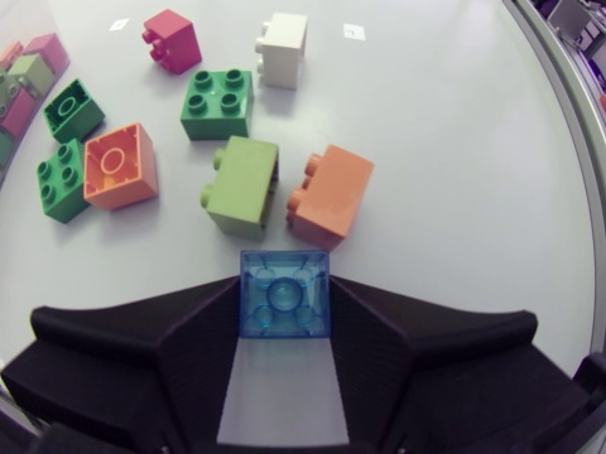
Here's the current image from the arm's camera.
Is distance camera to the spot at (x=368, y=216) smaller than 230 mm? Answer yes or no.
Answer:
yes
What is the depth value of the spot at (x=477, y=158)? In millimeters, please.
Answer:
approx. 147 mm
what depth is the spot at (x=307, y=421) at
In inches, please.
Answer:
approx. 4.2 in
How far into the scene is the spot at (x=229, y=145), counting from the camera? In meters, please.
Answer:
approx. 0.101 m
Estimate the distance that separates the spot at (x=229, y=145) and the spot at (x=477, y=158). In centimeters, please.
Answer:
approx. 14.2 cm
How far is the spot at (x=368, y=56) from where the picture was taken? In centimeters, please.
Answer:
approx. 16.0 cm
